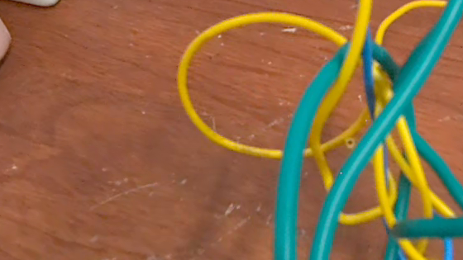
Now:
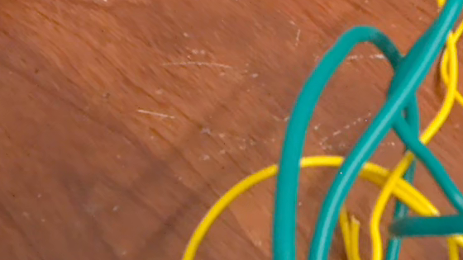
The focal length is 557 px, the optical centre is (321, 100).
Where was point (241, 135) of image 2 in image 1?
[187, 248]
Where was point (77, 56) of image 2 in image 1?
[2, 237]
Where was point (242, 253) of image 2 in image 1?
out of view
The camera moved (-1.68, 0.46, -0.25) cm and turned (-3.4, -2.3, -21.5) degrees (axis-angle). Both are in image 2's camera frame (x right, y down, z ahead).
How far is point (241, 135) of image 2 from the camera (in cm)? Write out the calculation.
Match in image 1: (187, 248)
Lens distortion: small, but non-square pixels can throw off triangulation
Estimated depth ≈ 15.1 cm
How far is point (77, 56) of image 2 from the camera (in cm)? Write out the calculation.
Match in image 1: (2, 237)
Lens distortion: small, but non-square pixels can throw off triangulation
Estimated depth ≈ 16.0 cm
